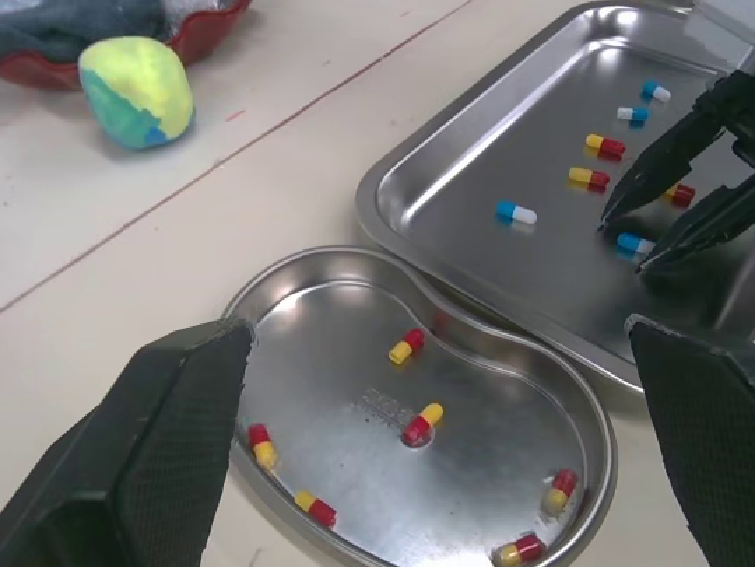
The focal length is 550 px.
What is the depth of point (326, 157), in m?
0.349
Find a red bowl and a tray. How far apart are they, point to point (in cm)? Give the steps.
Red bowl: pixel (203, 30), depth: about 39.7 cm
Tray: pixel (424, 513), depth: about 21.2 cm
Difference across the image: about 31.3 cm
Depth difference = 39.7 - 21.2 = 18.5 cm
Total distance = sqrt(difference across the image^2 + depth difference^2) = sqrt(31.3^2 + 18.5^2) = 36.4 cm
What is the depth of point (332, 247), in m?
0.278
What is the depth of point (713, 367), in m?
0.074
